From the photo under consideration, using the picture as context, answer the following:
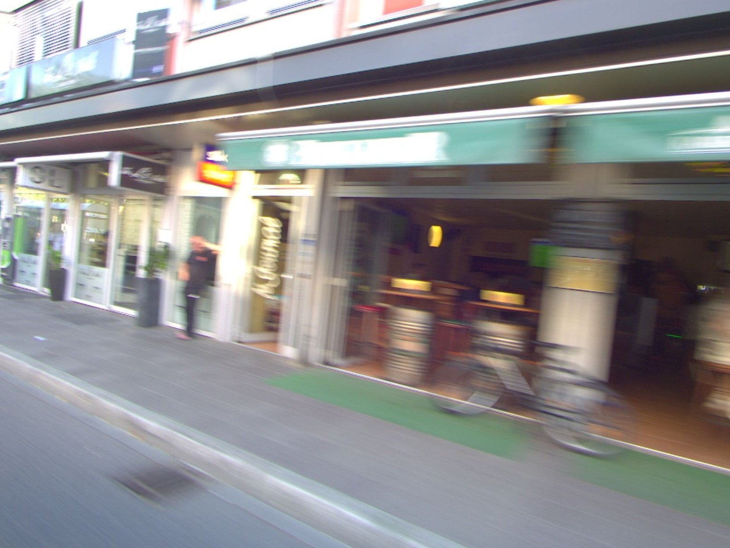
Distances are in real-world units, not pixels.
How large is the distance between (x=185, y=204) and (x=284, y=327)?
122 inches

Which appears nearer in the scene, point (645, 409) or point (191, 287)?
point (645, 409)

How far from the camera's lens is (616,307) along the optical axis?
8389 millimetres

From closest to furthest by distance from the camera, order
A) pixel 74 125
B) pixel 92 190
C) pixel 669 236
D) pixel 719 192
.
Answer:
pixel 719 192 < pixel 74 125 < pixel 92 190 < pixel 669 236

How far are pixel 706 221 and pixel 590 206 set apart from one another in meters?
6.43

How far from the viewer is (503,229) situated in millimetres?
13471

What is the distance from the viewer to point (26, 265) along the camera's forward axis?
10.9m

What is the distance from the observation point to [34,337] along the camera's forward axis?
6.37 m

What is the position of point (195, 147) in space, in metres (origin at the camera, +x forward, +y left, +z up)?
(7.58, 2.81, 2.02)

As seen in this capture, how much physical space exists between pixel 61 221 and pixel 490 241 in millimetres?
11825

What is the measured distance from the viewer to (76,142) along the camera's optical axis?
8243mm

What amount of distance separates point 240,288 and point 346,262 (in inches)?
81.6

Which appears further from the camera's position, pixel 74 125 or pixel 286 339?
pixel 74 125

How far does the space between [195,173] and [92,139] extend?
2070 mm

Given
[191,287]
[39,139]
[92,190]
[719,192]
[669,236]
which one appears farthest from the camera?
[669,236]

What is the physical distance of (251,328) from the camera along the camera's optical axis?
752 cm

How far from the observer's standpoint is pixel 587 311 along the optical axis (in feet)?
14.0

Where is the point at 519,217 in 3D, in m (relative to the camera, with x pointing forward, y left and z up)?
(10.97, -3.76, 1.31)

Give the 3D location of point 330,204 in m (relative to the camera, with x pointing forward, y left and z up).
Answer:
(6.06, 0.46, 0.89)

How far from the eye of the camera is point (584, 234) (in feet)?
14.1

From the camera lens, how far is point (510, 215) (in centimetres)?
1074

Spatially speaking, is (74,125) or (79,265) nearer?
(74,125)

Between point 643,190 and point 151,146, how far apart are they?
7.38 metres
